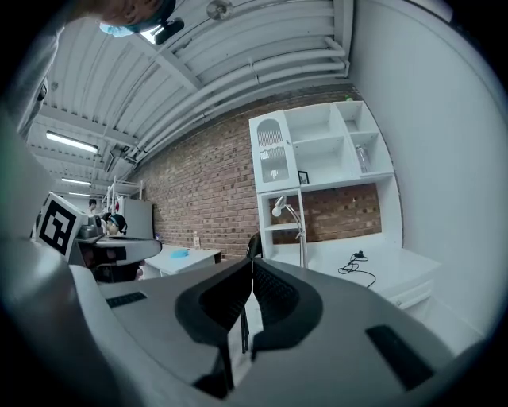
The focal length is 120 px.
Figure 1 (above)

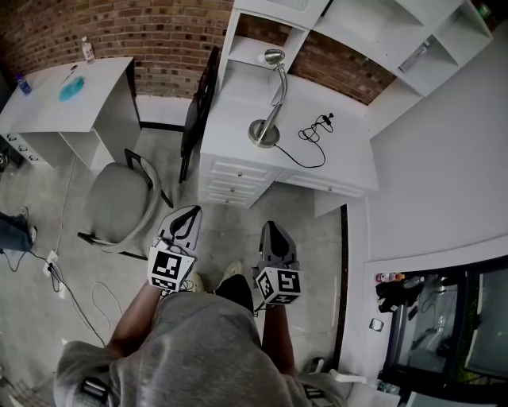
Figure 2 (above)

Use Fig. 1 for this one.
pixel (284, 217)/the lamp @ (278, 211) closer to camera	The lamp @ (278, 211)
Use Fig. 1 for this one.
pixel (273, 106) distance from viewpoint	1161mm
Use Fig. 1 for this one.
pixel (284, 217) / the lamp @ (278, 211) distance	440mm
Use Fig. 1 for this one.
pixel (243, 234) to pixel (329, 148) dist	1092mm
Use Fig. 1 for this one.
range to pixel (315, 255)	857mm
